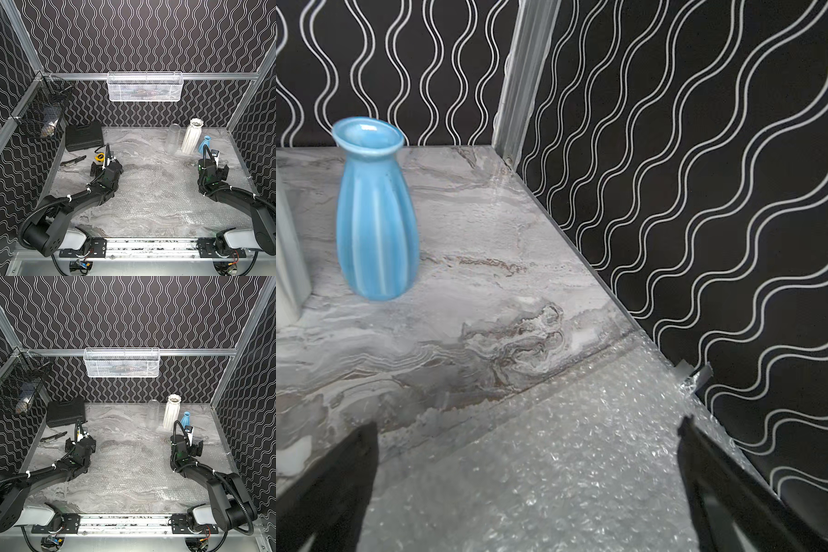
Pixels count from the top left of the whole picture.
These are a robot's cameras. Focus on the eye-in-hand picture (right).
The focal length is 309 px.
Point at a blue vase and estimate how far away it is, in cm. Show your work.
Location: (377, 214)
Endpoints: (373, 119), (379, 301)
Size in the image = sqrt((379 - 373)**2 + (301 - 119)**2) = 182 px
Physical size ~ 12.6 cm
Depth = focal length * physical size / size in the image = 309 * 12.6 / 182 = 21.4 cm
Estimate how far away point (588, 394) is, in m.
0.262
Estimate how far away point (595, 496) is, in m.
0.212
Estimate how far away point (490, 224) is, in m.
0.371
